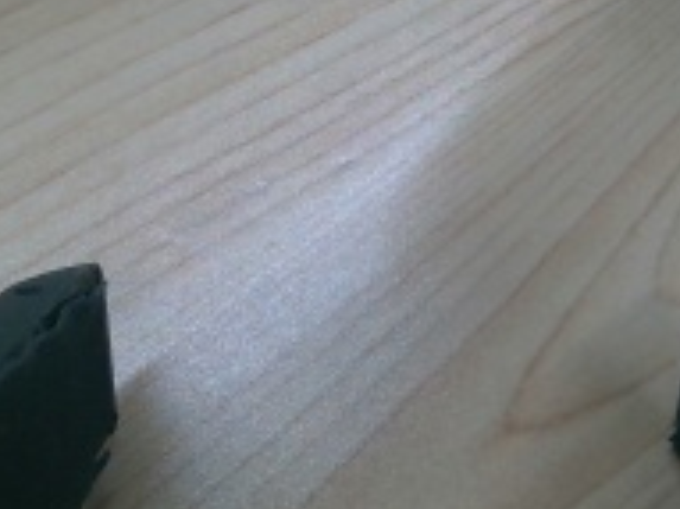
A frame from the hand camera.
- how far away is the spot at <201, 190> from the camera in this shot
(Unit: centimeters) Roughly is fine.
= 12
- how far away is the spot at <83, 400> from the camera in this shot
(Unit: centimeters) Roughly is fine.
= 8
- how far away is the spot at <386, 379> from the camera in this shot
(Unit: centimeters) Roughly is fine.
= 11
- how far away is the spot at <8, 336> from the camera in this shot
(Unit: centimeters) Roughly is fine.
= 7
- how far away is the spot at <83, 268> from the camera in this shot
(Unit: centimeters) Roughly is fine.
= 9
- how far away is the spot at <290, 343> from the camera in this shot
(Unit: centimeters) Roughly is fine.
= 11
- Q: distance between the spot at <201, 190> and the spot at <58, 133> (centimeters)? Roughly is fine.
= 3
- Let me know the depth of the spot at <58, 133>. (Unit: centimeters) Roughly is fine.
= 13
